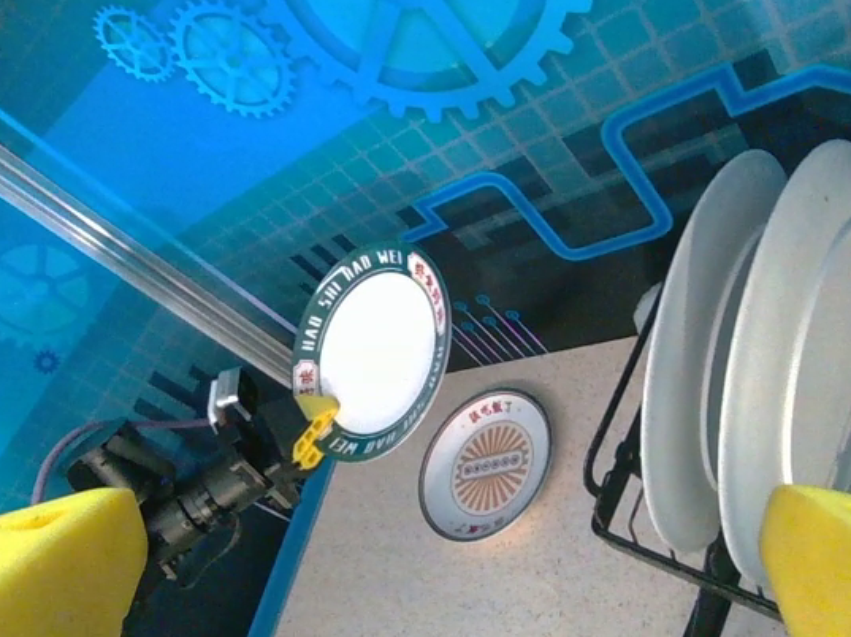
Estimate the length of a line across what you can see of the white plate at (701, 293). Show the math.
True size ≈ 17.1 cm
Edges: (664, 539), (738, 156)
Apparent size = sqrt((738 - 664)^2 + (539 - 156)^2) = 390 px
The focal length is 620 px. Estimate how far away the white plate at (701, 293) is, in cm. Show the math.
Depth = focal length * true size / apparent size = 620 * 17.1 / 390 = 27.2 cm
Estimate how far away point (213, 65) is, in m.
0.595
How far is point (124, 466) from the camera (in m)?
0.492
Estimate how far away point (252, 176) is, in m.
0.707
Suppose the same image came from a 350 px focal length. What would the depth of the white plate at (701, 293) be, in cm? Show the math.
Depth = focal length * true size / apparent size = 350 * 17.1 / 390 = 15.3 cm
